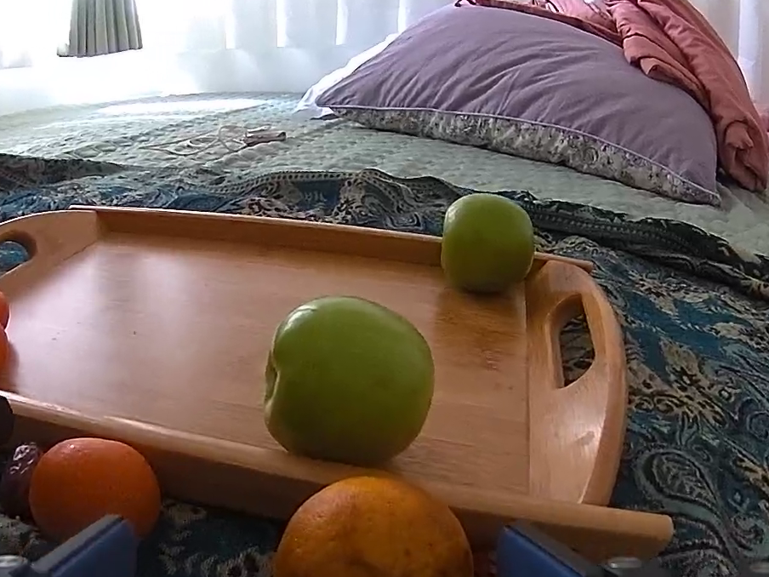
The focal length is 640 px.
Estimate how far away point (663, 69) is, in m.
0.79
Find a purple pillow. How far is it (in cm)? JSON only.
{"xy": [503, 80], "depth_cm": 86.3}
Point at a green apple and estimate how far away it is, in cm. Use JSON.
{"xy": [351, 368], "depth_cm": 18.7}
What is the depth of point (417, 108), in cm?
94.2
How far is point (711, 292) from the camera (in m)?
0.40
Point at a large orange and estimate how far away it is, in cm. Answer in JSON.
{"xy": [370, 560], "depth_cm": 14.2}
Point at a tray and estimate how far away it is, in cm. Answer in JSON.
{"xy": [144, 318], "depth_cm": 32.0}
